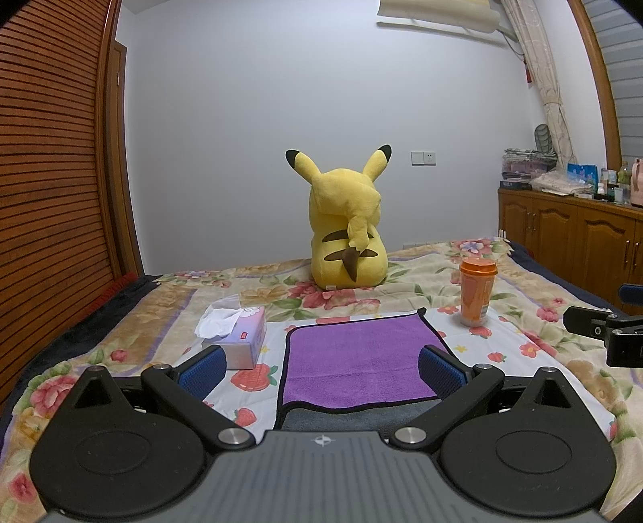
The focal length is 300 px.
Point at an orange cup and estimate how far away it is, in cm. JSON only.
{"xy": [478, 273], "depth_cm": 52.9}
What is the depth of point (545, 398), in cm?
7.5
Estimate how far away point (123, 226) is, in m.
1.62
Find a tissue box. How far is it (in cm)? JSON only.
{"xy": [242, 345], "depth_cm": 48.2}
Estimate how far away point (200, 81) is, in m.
1.51
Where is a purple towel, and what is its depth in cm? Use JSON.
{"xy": [340, 365], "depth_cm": 48.6}
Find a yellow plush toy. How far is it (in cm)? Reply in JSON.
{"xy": [349, 255], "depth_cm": 82.5}
